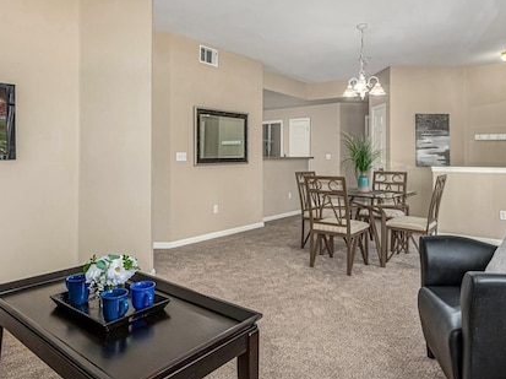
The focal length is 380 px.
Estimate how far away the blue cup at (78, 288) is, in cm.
161.8
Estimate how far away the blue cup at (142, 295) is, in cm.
158.5
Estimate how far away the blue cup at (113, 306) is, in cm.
148.1
